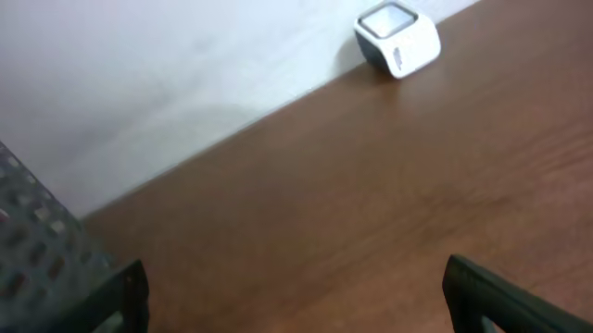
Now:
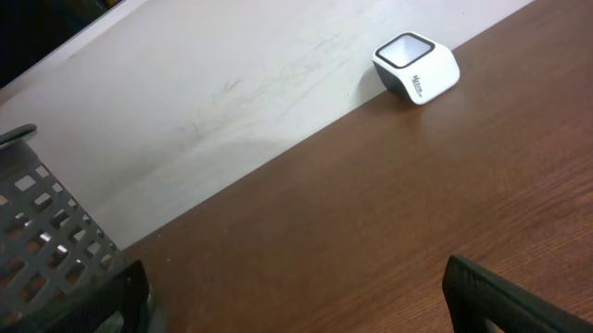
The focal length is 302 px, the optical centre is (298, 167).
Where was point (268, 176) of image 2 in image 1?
[240, 144]
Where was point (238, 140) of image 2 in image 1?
[210, 104]
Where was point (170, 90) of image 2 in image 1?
[134, 44]
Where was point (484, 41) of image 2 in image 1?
[467, 17]
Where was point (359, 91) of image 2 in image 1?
[339, 60]
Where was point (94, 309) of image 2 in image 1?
on the gripper
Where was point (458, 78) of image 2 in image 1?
[438, 52]
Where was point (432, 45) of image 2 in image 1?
[415, 16]
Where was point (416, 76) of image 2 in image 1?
[397, 48]
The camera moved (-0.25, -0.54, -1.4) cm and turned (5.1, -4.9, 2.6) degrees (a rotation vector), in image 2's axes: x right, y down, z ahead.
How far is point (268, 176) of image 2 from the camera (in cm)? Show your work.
Same point in image 1: (240, 144)
Lens distortion: small
Without the rotation = (240, 144) rotated by (-5.1, 4.9, -2.6) degrees = (266, 173)
Parallax in y = 173 − 176 = -3 px, too small to triangulate
Depth by eye ≈ 59.1 cm
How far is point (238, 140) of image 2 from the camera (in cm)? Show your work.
Same point in image 1: (210, 104)
Lens distortion: small
Without the rotation = (210, 104) rotated by (-5.1, 4.9, -2.6) degrees = (236, 136)
Parallax in y = 136 − 140 = -4 px, too small to triangulate
Depth by eye ≈ 62.8 cm
